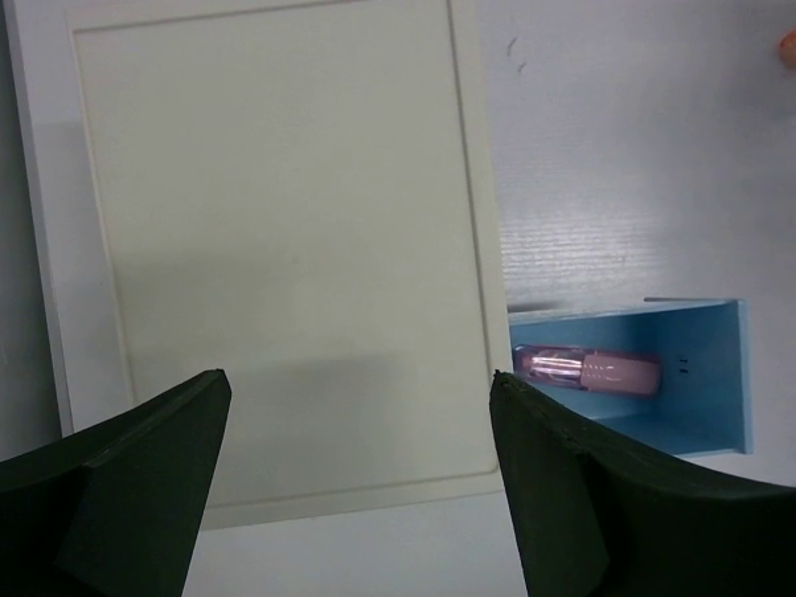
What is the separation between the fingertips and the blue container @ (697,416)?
21.5 cm
